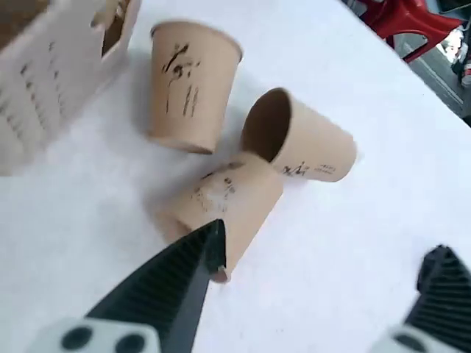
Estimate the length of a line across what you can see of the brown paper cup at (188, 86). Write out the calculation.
True size ≈ 5.9 cm
Endpoints: (152, 78), (228, 96)
Apparent size = √((228 − 152)² + (96 − 78)²) = 78 px
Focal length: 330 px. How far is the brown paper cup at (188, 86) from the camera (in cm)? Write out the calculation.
Depth = focal length × true size ÷ apparent size = 330 × 5.9 ÷ 78 = 25.0 cm
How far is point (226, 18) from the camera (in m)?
0.350
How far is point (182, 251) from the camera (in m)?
0.110
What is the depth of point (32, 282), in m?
0.232
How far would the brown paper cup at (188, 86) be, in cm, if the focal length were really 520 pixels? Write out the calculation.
Depth = focal length × true size ÷ apparent size = 520 × 5.9 ÷ 78 = 39.3 cm
